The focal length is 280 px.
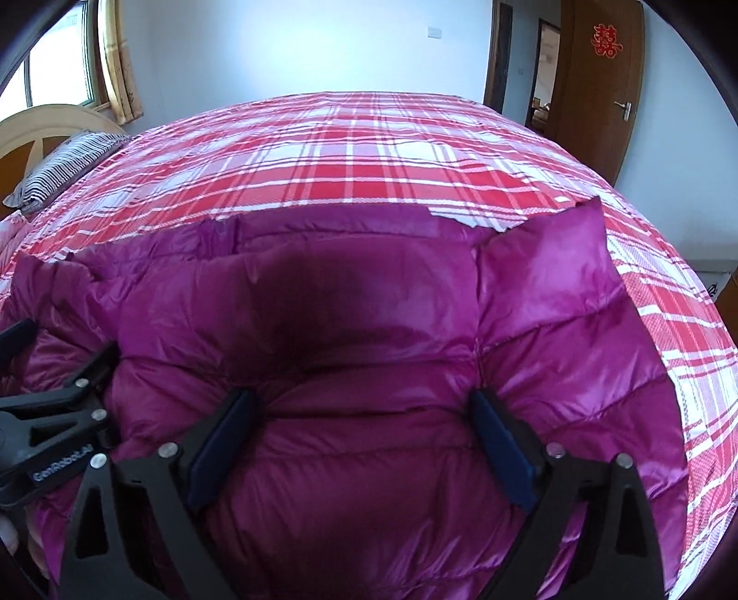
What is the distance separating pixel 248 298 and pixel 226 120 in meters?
0.767

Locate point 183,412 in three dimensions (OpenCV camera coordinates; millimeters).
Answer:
(-70, 38, 92)

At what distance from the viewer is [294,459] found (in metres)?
0.085

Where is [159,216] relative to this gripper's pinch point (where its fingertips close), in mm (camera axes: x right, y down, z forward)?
(-220, -145, 109)

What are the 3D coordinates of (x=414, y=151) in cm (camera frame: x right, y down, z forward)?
(6.8, -20.5, 30.8)

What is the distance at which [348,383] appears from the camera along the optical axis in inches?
4.09

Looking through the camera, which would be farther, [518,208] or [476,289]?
[518,208]

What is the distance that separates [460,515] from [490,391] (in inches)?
1.80

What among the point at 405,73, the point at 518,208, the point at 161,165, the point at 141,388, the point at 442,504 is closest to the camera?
the point at 442,504

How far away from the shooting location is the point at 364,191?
0.794ft

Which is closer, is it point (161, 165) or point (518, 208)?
point (518, 208)

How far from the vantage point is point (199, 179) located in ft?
0.945

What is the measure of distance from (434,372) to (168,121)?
2528mm

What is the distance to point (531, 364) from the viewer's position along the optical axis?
0.096m

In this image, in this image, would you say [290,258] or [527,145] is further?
[527,145]

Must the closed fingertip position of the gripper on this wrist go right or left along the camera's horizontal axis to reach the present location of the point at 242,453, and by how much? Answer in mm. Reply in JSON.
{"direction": "left", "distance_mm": 42}

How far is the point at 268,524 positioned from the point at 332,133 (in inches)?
17.24

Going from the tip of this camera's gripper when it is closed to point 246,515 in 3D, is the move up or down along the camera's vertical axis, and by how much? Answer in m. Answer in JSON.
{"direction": "down", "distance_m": 0.024}

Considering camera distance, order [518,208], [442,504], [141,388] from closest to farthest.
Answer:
[442,504]
[141,388]
[518,208]

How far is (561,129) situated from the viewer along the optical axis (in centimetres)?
155.5

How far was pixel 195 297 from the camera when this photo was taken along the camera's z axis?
0.104 meters

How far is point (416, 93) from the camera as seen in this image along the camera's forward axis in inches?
33.34

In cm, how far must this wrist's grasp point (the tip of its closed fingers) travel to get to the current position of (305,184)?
20.9

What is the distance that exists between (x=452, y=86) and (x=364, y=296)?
2.272 meters

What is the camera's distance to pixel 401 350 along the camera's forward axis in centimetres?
10.6

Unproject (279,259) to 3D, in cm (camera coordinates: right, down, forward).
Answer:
(-3.1, -2.1, 10.4)

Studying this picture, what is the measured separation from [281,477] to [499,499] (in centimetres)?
7.1
